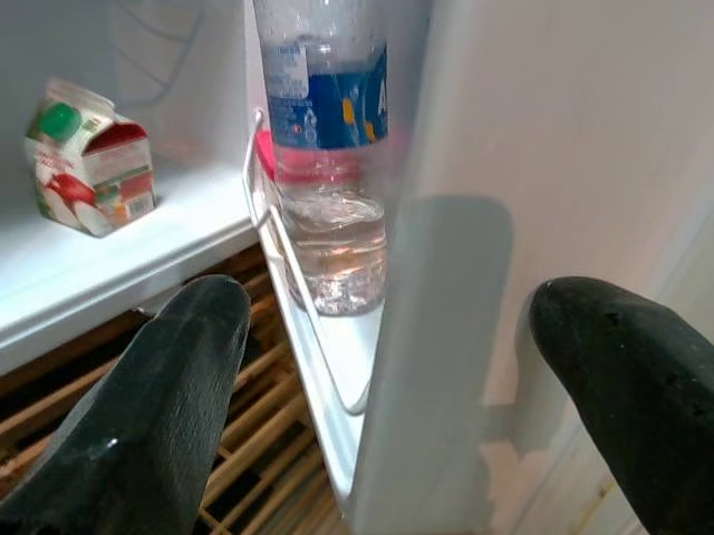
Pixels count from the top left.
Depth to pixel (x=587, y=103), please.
~8.8 centimeters
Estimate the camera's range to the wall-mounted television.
not in the image
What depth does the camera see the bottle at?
~22.7 centimeters
